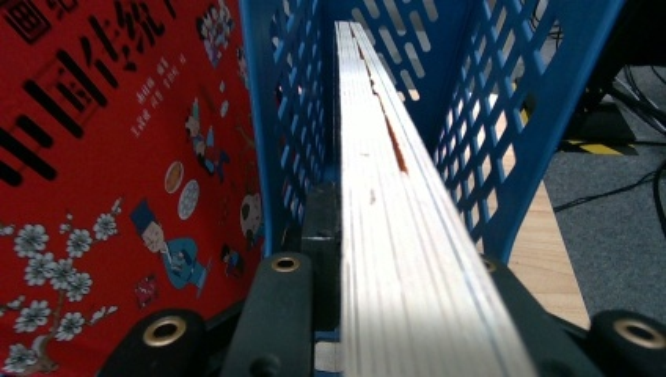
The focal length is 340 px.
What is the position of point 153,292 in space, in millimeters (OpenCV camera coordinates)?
(-59, 35, 113)

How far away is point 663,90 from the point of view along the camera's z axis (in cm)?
123.9

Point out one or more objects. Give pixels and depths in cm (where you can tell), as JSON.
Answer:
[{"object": "perforated divider", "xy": [286, 134], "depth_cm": 13.0}, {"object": "thin book", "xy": [393, 195]}]

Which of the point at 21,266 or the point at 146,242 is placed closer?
the point at 21,266

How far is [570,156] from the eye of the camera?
106.1cm

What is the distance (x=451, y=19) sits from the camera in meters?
0.189

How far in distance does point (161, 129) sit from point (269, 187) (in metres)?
0.045

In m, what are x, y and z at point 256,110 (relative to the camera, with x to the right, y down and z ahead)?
(-0.021, -0.021, 0.094)

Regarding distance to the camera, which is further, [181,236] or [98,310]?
[181,236]

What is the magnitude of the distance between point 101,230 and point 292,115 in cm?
7.9

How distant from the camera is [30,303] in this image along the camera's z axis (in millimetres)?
76

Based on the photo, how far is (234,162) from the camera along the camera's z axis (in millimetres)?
168

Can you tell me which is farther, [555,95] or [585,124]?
[585,124]

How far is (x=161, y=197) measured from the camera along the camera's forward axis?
0.384ft

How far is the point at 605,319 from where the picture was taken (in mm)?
61

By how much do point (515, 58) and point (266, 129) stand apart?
92 mm

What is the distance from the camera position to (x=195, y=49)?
13.7 centimetres

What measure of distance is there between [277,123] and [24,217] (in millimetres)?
69
